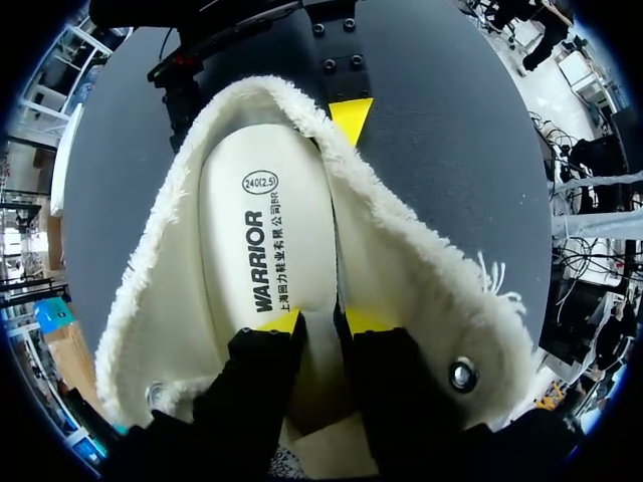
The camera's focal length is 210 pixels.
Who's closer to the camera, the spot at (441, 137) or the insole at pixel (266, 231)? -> The insole at pixel (266, 231)
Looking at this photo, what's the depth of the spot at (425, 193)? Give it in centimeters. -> 11.2 centimetres
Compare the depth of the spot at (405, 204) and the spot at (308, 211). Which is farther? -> The spot at (405, 204)
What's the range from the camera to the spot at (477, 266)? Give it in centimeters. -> 10.9 centimetres
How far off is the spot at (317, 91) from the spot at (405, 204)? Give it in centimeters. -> 9.0 centimetres
